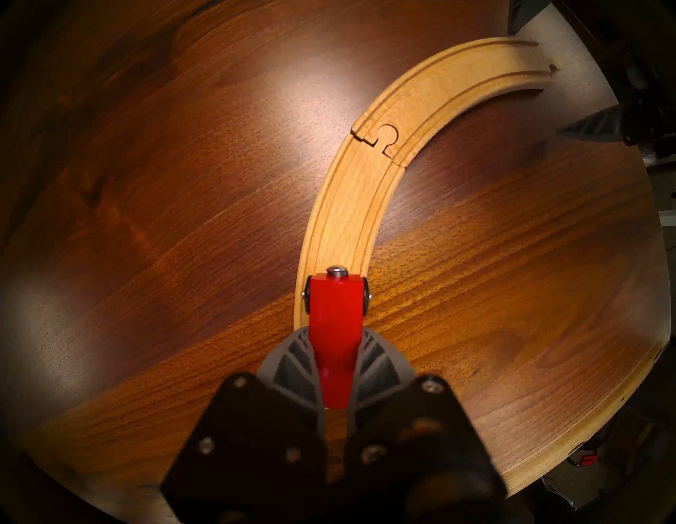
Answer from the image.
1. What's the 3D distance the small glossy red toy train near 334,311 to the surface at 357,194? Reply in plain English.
Somewhere around 2.8in.
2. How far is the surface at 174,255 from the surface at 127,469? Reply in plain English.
The distance is about 8.0in.
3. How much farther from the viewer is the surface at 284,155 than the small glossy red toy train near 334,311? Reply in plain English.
That's about 1.6in.
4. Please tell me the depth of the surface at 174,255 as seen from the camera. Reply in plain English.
6.2in.
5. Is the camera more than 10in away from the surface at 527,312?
No
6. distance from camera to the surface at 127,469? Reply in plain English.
It's roughly 6.6in from the lens.
